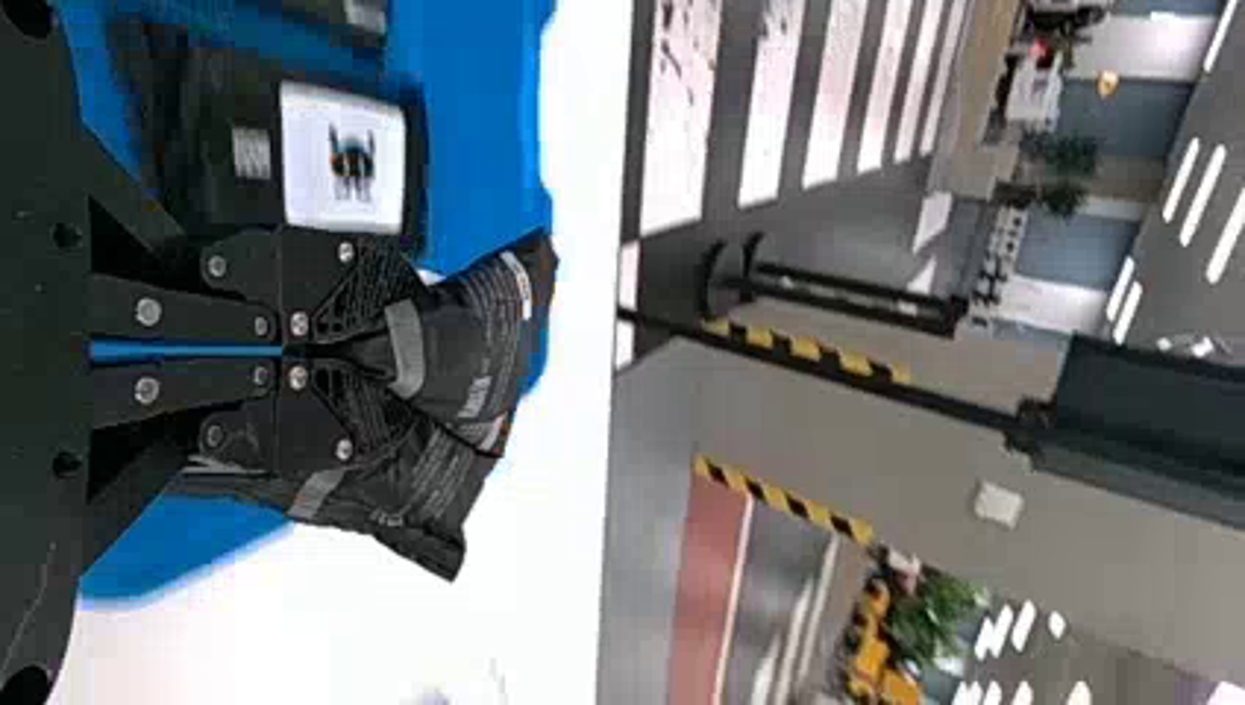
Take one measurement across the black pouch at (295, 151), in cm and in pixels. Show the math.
Physical size ~ 12.9 cm
Endpoints: (136, 119), (424, 177)
Size in the image = sqrt((424 - 136)**2 + (177 - 119)**2) = 294 px
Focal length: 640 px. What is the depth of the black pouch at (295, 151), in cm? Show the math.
Distance from the camera = focal length * physical size / size in the image = 640 * 12.9 / 294 = 28.1 cm
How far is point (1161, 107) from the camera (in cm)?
894.2
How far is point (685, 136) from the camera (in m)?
2.080
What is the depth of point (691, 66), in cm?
199.2
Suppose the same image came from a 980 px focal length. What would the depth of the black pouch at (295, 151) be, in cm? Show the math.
Distance from the camera = focal length * physical size / size in the image = 980 * 12.9 / 294 = 43.0 cm
